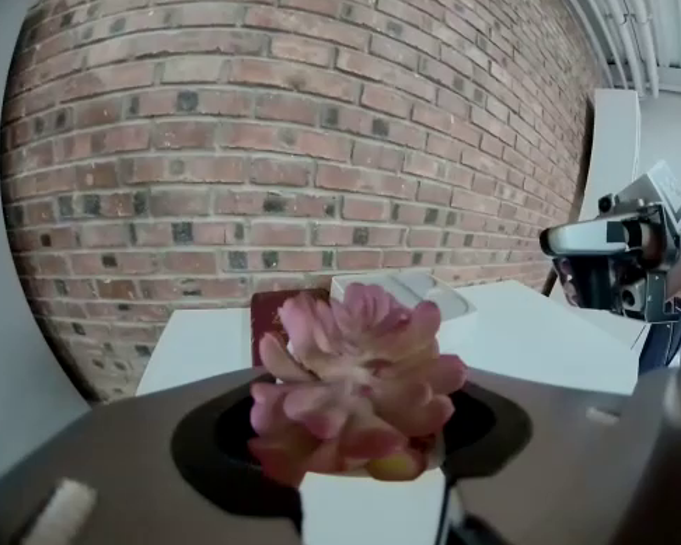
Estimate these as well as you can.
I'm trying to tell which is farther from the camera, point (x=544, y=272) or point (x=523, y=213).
Point (x=544, y=272), it's more distant.
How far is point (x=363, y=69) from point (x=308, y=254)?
Roughly 397 mm in a straight line.
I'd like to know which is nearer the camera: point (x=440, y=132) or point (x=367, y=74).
Going with point (x=367, y=74).
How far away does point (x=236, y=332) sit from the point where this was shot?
I'd say 379 mm.
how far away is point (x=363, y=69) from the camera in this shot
About 309 mm from the camera.
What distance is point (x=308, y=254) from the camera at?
Depth: 448 mm.
